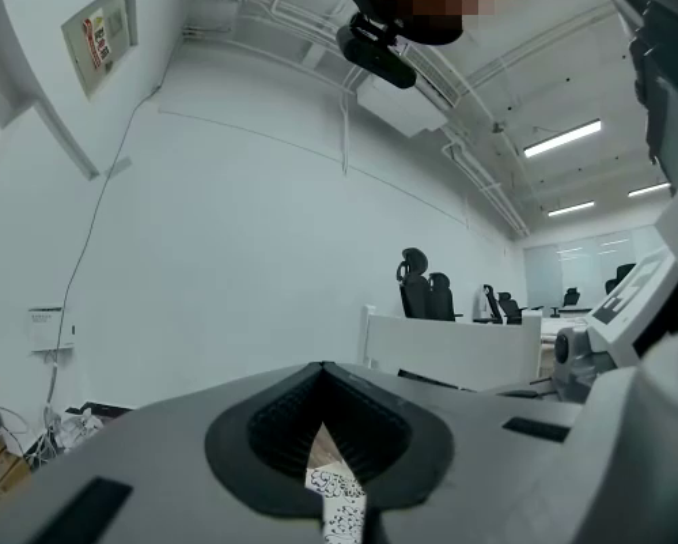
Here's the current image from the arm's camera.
> How far away from the viewer does the spot at column 265, row 139 sit? Reply in plain English.
The image puts the spot at column 265, row 139 at a depth of 1.3 meters.
> Determine whether the spot at column 507, row 274 is positioned at a distance of less than 2 meters from the camera.
no
> Of the plain white wall at column 260, row 218 and the spot at column 443, row 371, which has the smaller depth? Reply in plain English.
Depth-wise, of the plain white wall at column 260, row 218 and the spot at column 443, row 371, the nearer is the spot at column 443, row 371.
> Tell me the distance from the camera to the spot at column 294, row 101. Reply in plain English.
The spot at column 294, row 101 appears at a camera distance of 1.5 meters.
> Straight-line distance, the spot at column 201, row 184 to the spot at column 366, row 214? Reply in plain English.
The direct distance between the spot at column 201, row 184 and the spot at column 366, row 214 works out to 1.3 meters.
> From where the camera stands, is the spot at column 201, row 184 or the spot at column 366, row 214 closer? Reply in plain English.
Between the spot at column 366, row 214 and the spot at column 201, row 184, the nearer to the camera turns out to be the spot at column 201, row 184.
> Tell me the distance from the camera to the spot at column 344, row 83. Reply in plain English.
The camera sees the spot at column 344, row 83 at a depth of 1.7 meters.
